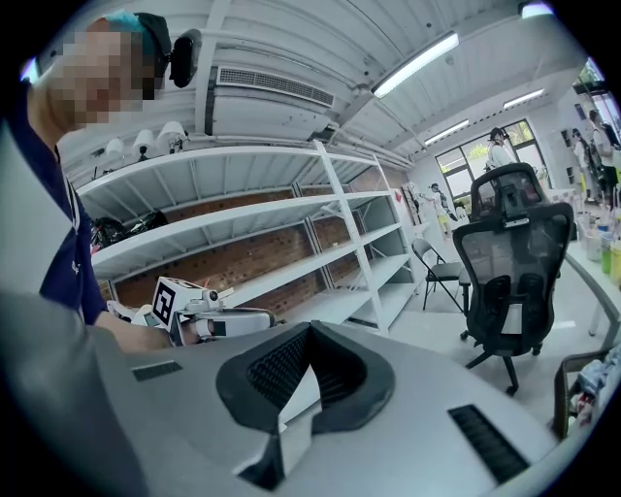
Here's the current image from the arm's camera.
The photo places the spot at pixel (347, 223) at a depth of 1.13 meters.
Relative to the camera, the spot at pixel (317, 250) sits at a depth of 1.59 meters.
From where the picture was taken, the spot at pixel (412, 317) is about 1.30 meters away.
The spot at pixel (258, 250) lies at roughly 1.32 meters from the camera.
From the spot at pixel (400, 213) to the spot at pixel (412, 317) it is 1.28 meters.
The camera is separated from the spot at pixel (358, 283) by 1.30 meters.
